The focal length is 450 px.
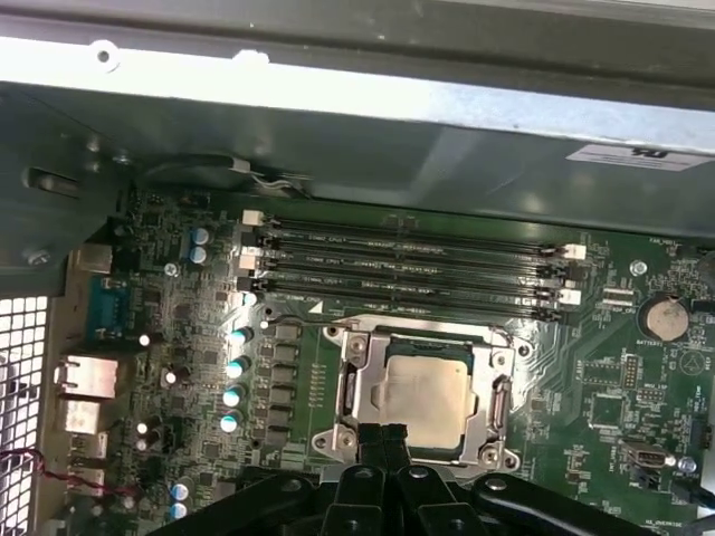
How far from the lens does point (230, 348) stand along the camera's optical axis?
218mm

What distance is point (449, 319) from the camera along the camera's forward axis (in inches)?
8.49

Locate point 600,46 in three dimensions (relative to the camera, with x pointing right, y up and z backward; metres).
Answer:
(0.037, 0.034, -0.066)

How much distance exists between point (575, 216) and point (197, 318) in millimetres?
181

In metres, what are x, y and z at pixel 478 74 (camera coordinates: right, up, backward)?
(0.019, 0.030, -0.067)

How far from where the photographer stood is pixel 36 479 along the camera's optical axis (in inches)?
7.21

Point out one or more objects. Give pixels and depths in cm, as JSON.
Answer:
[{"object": "cpu cover", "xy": [352, 385], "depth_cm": 21.2}, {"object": "coin battery", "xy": [667, 318], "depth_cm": 21.1}]

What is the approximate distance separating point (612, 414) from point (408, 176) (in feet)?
0.529

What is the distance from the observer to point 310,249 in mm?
215

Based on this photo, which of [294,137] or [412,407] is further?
[412,407]

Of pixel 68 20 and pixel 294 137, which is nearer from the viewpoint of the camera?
pixel 68 20

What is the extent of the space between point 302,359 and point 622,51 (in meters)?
0.182

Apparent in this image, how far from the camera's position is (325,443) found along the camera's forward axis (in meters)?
0.218

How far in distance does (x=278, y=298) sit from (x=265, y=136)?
98mm

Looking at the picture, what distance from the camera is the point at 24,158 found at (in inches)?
4.86

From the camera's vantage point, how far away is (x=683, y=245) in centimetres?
21.6

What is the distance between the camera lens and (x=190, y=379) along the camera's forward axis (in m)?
0.218

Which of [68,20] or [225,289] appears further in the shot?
[225,289]
